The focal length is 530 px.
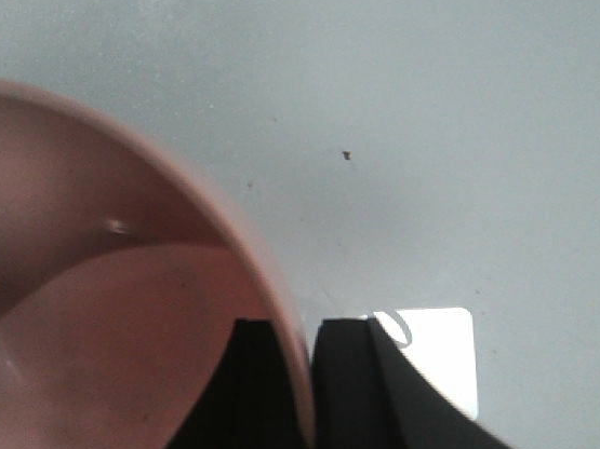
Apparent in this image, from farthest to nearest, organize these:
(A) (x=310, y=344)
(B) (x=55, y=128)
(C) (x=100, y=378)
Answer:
1. (A) (x=310, y=344)
2. (C) (x=100, y=378)
3. (B) (x=55, y=128)

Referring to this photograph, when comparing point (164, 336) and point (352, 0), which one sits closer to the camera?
point (164, 336)

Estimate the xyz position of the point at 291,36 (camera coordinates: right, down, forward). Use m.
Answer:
(-0.004, -0.081, 0.228)

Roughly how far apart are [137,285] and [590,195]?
187 mm

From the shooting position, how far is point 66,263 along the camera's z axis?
0.15 meters

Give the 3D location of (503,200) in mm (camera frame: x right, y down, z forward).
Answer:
(86, -10, 228)

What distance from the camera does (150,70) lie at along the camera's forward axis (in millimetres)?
229

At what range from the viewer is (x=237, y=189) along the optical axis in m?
0.23

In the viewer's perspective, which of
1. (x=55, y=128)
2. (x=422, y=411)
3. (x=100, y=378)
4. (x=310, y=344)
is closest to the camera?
(x=422, y=411)

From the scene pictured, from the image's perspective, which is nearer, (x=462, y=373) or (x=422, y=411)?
(x=422, y=411)

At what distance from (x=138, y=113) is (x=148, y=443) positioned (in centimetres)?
13.5

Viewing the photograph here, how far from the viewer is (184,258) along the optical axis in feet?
0.52

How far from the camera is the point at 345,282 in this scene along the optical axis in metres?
0.23

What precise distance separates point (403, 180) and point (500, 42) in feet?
0.23

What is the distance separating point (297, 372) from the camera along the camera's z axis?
92mm

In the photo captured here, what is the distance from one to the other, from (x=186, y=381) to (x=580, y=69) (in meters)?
0.20

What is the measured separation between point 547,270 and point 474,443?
17.5cm

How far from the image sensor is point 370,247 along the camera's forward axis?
0.23m

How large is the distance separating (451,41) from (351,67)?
0.143 feet

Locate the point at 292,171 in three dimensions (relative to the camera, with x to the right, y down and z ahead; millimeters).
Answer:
(-3, -23, 227)

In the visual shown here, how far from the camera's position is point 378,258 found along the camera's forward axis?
22.9cm

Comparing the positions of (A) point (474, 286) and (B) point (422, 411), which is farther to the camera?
(A) point (474, 286)

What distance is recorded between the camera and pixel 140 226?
6.12 inches
